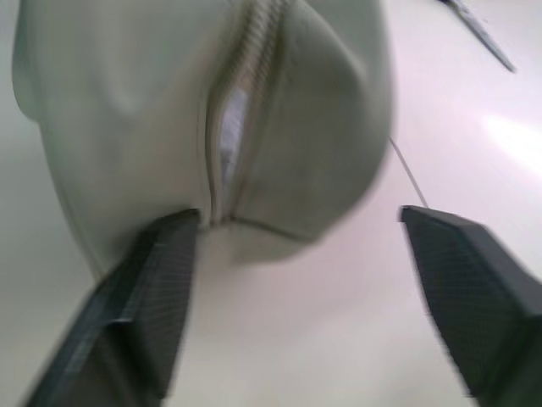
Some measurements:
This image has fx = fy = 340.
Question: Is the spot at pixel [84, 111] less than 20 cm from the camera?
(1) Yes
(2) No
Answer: 1

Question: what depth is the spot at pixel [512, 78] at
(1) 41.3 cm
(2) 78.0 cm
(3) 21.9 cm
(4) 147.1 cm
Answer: 1

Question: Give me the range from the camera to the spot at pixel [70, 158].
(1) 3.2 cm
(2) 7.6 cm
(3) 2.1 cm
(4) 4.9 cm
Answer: 2

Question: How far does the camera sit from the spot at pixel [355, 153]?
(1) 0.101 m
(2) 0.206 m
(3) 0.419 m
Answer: 1

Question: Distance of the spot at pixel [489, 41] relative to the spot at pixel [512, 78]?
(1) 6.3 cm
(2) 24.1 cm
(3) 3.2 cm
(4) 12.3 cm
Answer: 1

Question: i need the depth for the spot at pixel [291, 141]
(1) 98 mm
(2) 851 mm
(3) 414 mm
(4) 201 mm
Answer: 1

